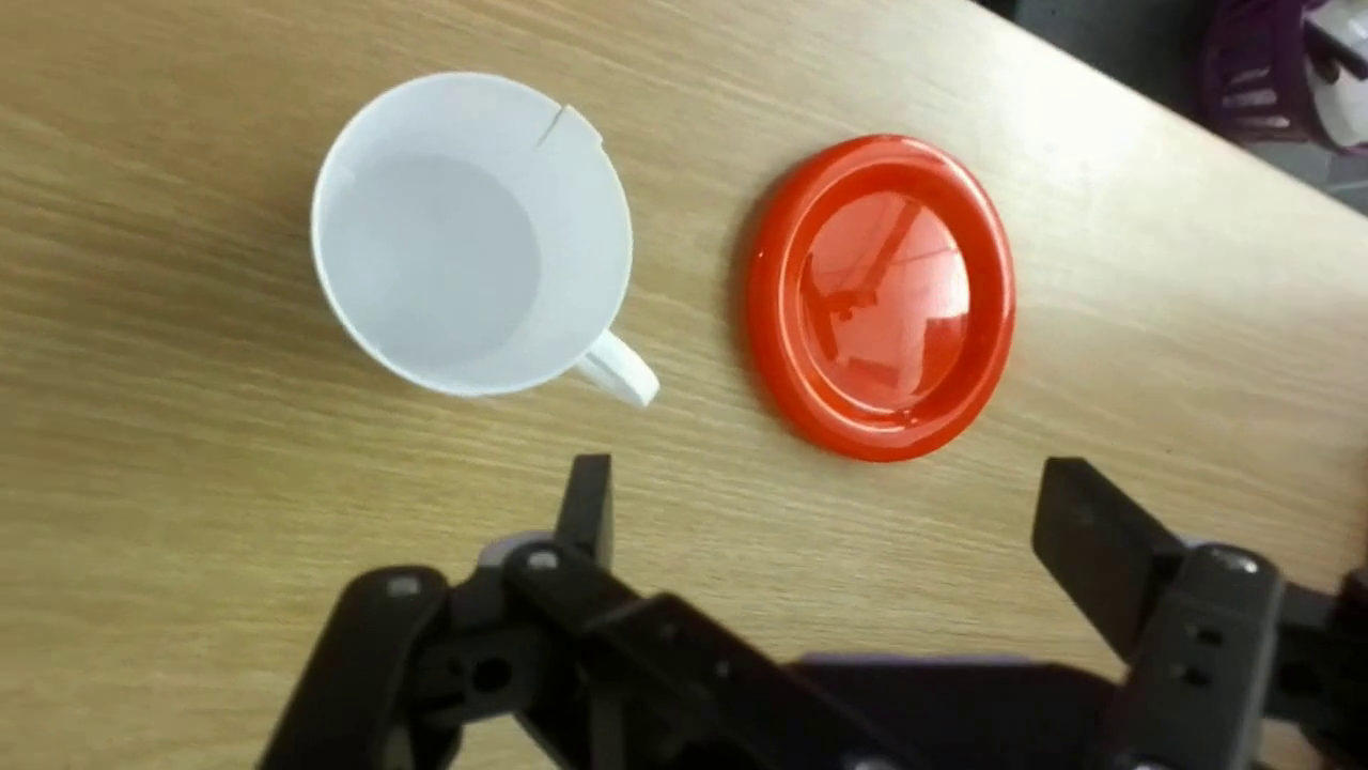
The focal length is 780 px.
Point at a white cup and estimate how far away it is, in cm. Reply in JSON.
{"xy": [472, 220], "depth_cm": 24.8}
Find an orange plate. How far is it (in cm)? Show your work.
Position in the image: (881, 301)
Endpoints: (868, 137), (892, 460)
Span in pixels = √((892 - 868)² + (460 - 137)²) = 324 px
Physical span ≈ 13.0 cm
Distance = focal length × physical span / span in pixels = 780 × 13.0 / 324 = 31.3 cm
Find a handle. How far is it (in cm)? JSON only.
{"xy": [610, 365], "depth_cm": 20.3}
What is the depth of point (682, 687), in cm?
8.3
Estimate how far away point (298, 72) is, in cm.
23.2
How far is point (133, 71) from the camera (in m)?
0.21
